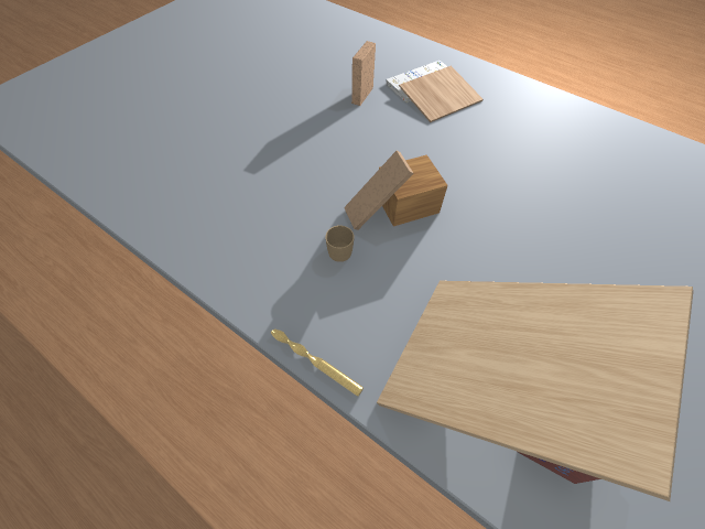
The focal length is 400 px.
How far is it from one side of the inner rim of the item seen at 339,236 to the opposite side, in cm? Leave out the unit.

3.5

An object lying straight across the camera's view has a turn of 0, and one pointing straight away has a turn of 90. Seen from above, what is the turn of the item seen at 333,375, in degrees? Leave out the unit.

35

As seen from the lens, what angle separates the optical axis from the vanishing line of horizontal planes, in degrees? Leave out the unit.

57

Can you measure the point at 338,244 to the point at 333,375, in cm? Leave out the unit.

18.5

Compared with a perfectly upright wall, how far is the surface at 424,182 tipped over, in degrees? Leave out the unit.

90

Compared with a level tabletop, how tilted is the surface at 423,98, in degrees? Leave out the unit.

8

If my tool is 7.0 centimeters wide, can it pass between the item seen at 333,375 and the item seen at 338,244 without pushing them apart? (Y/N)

Y

